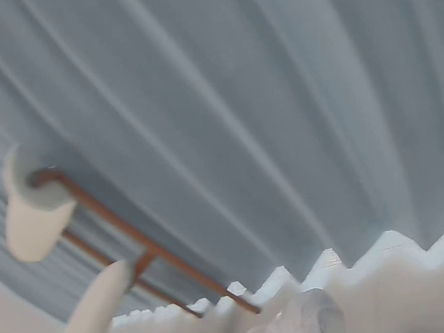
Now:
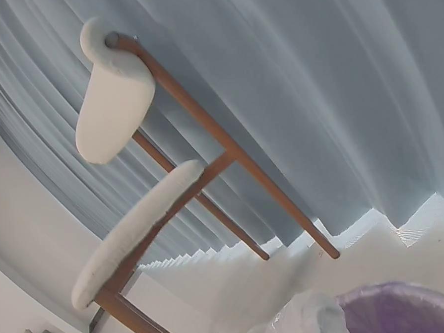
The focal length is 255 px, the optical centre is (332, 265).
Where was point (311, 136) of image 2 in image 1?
[216, 219]
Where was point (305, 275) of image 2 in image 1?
[237, 326]
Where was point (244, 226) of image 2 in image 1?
[172, 292]
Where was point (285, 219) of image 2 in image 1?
[208, 283]
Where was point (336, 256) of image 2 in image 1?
[257, 311]
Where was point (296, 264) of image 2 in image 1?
[228, 318]
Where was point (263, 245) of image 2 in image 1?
[193, 306]
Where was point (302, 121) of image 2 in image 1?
[207, 209]
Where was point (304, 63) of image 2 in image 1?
[197, 179]
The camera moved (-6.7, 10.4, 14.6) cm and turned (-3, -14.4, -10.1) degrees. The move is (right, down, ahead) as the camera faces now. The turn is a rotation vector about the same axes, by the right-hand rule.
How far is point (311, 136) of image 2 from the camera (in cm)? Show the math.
Match in image 1: (216, 219)
Lens distortion: too large to triangulate
Estimated depth ~ 56.8 cm
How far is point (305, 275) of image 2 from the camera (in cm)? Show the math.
Match in image 1: (237, 326)
Lens distortion: too large to triangulate
Estimated depth ~ 73.4 cm
